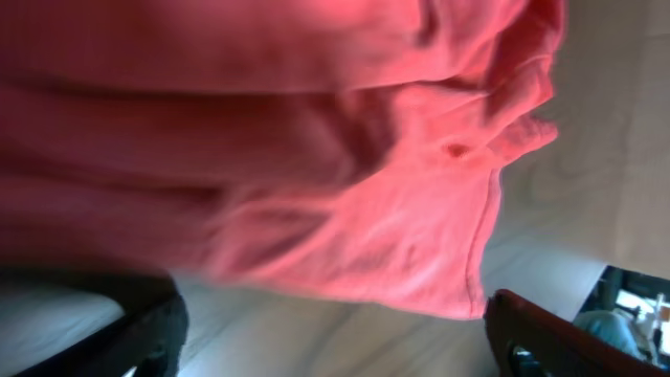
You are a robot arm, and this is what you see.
[request] which is deeper the spot at (575, 234) or the spot at (295, 205)
A) the spot at (295, 205)
B) the spot at (575, 234)
[reply] B
[request] Need the farther of the spot at (103, 157) and the spot at (366, 287) from the camera.
A) the spot at (103, 157)
B) the spot at (366, 287)
[reply] B
[request] Which object has the greater depth, the spot at (600, 220) or the spot at (220, 30)?
A) the spot at (600, 220)
B) the spot at (220, 30)
[reply] A
[request] The spot at (452, 107) is how far from the camera?
A) 6.9 inches
B) 11.8 inches
[reply] A
[request] How far from the spot at (366, 287) is the spot at (103, 157)?
A) 2.9 inches
B) 10.8 inches
C) 4.5 inches
D) 7.0 inches
[reply] C
[request] For the log: distance between the spot at (220, 30) and the spot at (575, 234)?
A) 19.1 inches
B) 11.2 inches
[reply] A
